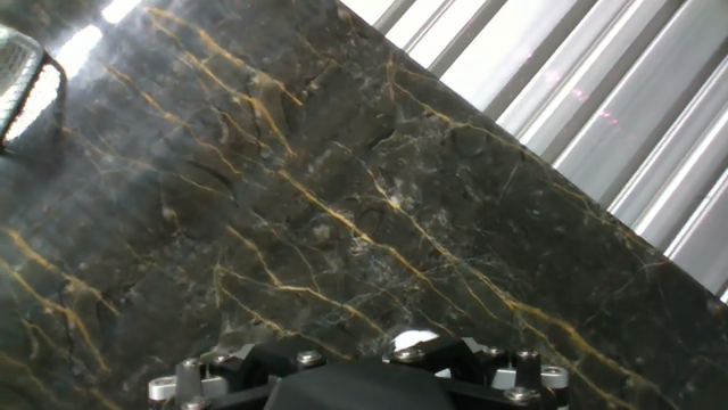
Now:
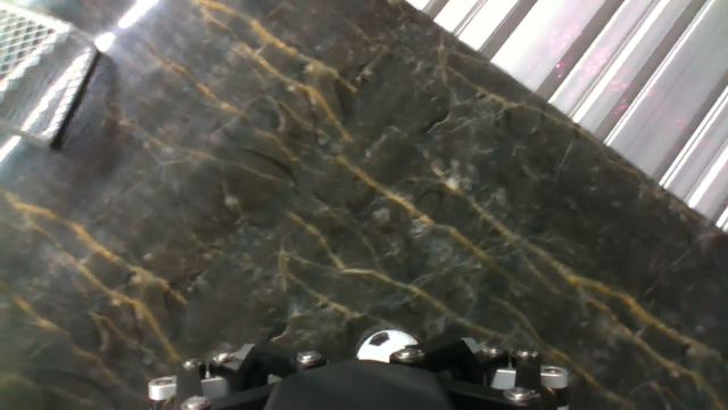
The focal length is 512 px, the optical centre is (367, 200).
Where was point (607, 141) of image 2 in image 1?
[554, 164]
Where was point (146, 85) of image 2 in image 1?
[90, 93]
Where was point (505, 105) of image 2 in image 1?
[452, 124]
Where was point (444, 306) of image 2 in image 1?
[379, 328]
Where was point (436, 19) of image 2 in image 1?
[386, 36]
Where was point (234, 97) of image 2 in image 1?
[178, 107]
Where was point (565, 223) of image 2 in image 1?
[507, 247]
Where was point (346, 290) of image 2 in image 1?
[281, 308]
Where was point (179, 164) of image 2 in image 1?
[118, 173]
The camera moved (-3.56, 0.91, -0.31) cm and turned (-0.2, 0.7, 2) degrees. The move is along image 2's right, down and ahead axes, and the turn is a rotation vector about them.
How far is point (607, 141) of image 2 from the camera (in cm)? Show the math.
Same point in image 1: (554, 164)
Lens distortion: small
With the camera's turn undone = (554, 164) rotated by (0.2, -0.7, -2) degrees = (546, 156)
Shift in x = 546 - 607 = -61 px
Pixels from centre = 546 - 367 = 179 px
Depth = (focal length * move right - pixels from centre * move ahead) / shift = (512 * (-3.56) - 179 * (-0.31)) / (-61) = (-1822.72 - (-55.49)) / (-61) = -1767.23 / (-61) = 29.0 cm
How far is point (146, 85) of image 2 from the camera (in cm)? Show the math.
Same point in image 1: (90, 93)
Lens distortion: small
With the camera's turn undone = (90, 93) rotated by (0.2, -0.7, -2) degrees = (78, 100)
Shift in x = 78 - 146 = -68 px
Pixels from centre = 78 - 367 = -289 px
Depth = (focal length * move right - pixels from centre * move ahead) / shift = (512 * (-3.56) - (-289) * (-0.31)) / (-68) = (-1822.72 - 89.59) / (-68) = -1912.31 / (-68) = 28.1 cm
